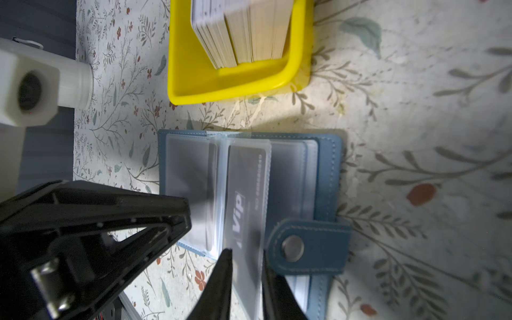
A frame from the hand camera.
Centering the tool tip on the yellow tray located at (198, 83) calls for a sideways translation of 39 mm to the left.
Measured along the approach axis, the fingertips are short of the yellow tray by 80 mm.
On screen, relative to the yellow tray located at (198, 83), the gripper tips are lower.
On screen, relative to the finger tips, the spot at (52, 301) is lower.
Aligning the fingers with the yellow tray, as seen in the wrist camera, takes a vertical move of 74 mm up.
